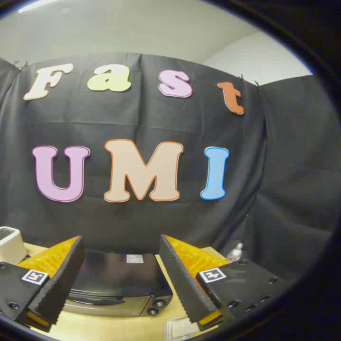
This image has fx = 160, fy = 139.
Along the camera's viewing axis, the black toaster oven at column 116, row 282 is 26.6 cm out.
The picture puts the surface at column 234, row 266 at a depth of 7.5 cm.
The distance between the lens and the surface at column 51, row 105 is 55.3 cm.
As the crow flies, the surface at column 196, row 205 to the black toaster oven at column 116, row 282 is 59.6 cm.
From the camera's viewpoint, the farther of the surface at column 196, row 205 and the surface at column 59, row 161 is the surface at column 196, row 205.
